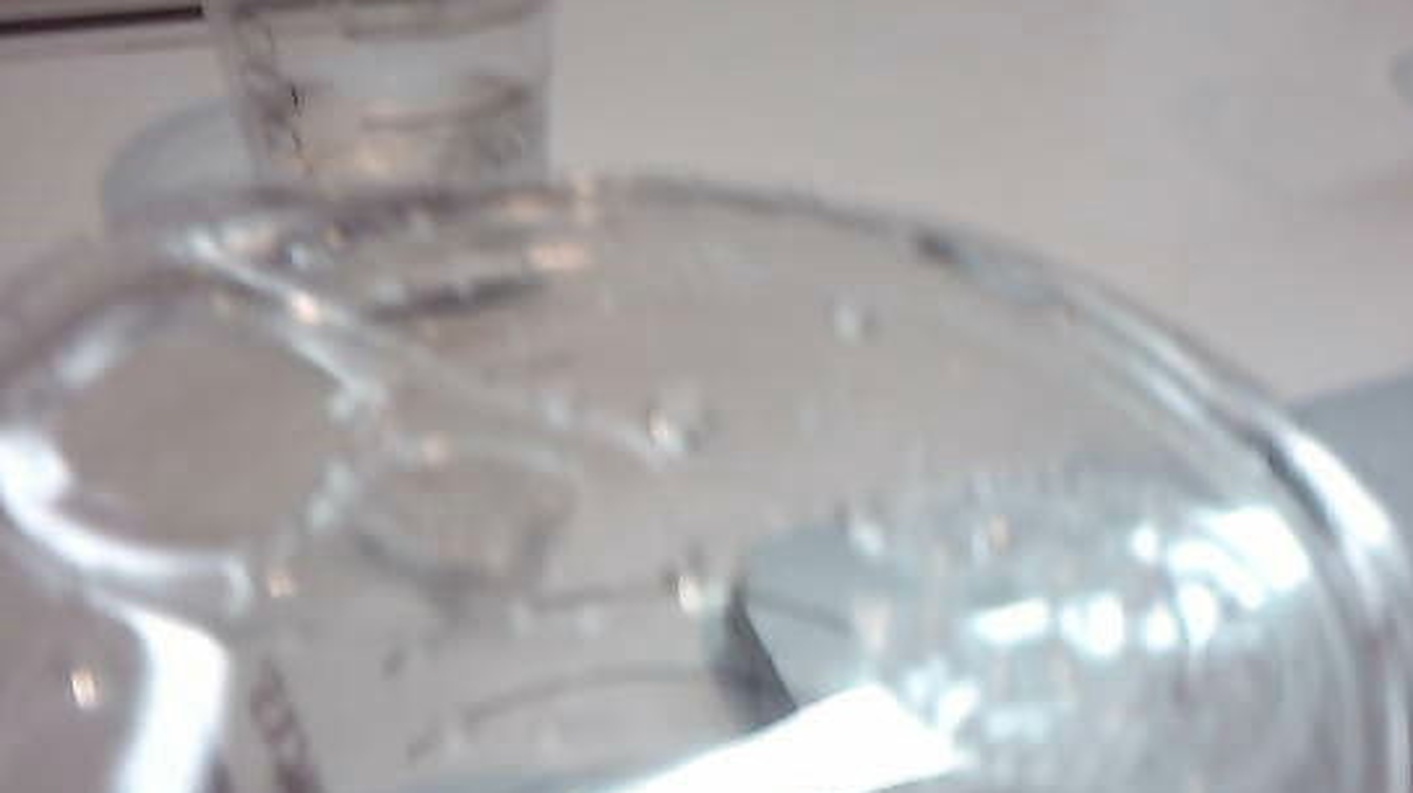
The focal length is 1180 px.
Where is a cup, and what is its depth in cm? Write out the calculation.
Pixel: (381, 16)
Opposite edges: (217, 37), (548, 37)
Size in pixels = 548 − 217 = 331 px
Real size ≈ 7.0 cm
Distance from the camera = focal length × real size ÷ size in pixels = 1180 × 7.0 ÷ 331 = 25.0 cm
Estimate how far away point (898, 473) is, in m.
0.28
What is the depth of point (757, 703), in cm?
22.4
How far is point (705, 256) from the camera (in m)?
0.33
